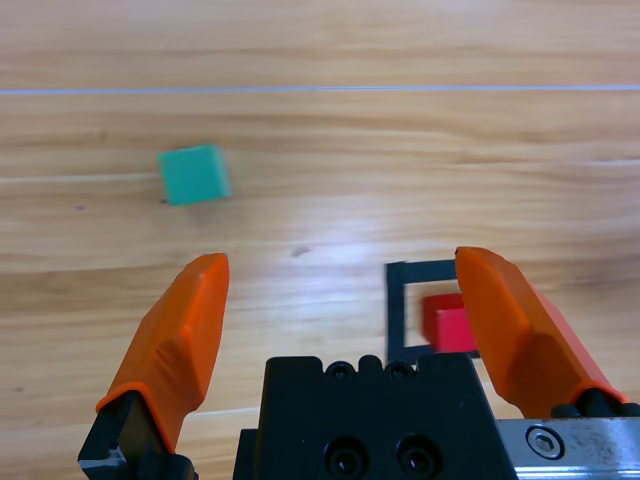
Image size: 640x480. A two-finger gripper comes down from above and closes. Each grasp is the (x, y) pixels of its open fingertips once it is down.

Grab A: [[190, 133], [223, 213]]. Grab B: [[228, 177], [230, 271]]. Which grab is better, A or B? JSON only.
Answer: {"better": "A", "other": "finger_hits_object"}

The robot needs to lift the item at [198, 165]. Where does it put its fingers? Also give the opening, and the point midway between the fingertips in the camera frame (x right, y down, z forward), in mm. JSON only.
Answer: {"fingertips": [[159, 183], [238, 169]], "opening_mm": 64, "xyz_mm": [-97, -54, 318]}

